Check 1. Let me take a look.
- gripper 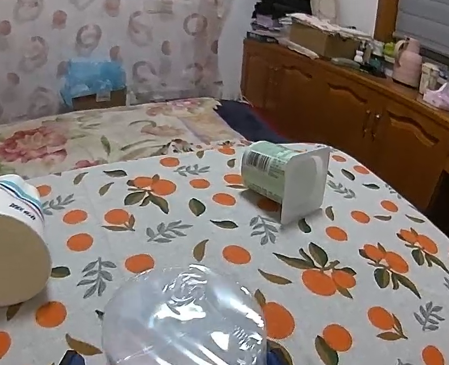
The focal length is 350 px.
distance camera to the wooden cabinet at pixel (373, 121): 1417 millimetres
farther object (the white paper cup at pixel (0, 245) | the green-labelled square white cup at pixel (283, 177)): the green-labelled square white cup
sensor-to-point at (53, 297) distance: 197 millimetres
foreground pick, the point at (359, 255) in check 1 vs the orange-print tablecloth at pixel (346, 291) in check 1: the orange-print tablecloth at pixel (346, 291) in check 1
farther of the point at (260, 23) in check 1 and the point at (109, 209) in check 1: the point at (260, 23) in check 1
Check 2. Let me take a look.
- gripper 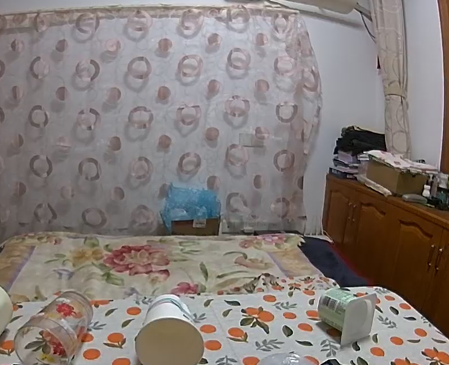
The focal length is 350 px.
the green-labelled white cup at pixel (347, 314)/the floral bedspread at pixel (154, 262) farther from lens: the floral bedspread
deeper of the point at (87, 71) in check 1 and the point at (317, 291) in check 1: the point at (87, 71) in check 1
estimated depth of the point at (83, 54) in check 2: 2004 millimetres
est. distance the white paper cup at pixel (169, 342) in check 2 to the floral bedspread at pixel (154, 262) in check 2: 1006 millimetres
